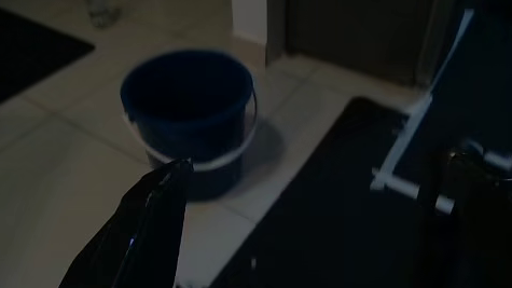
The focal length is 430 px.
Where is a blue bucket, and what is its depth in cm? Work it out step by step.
Pixel: (189, 112)
Opposite edges: (167, 53), (233, 185)
Span in pixels = √((233 - 167)² + (185 - 53)²) = 148 px
Physical span ≈ 31.9 cm
Depth = focal length · physical span / span in pixels = 430 · 31.9 / 148 = 92.7 cm
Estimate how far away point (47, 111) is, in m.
1.145
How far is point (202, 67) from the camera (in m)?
0.956
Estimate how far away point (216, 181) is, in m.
0.897
